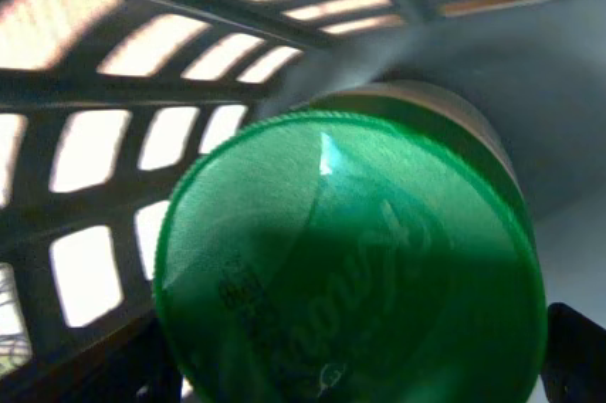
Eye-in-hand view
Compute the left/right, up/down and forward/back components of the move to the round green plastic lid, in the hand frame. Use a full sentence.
The three-part move needed to put the fingertips on the round green plastic lid is 0.0 in to the left, 0.8 in up and 0.5 in back.

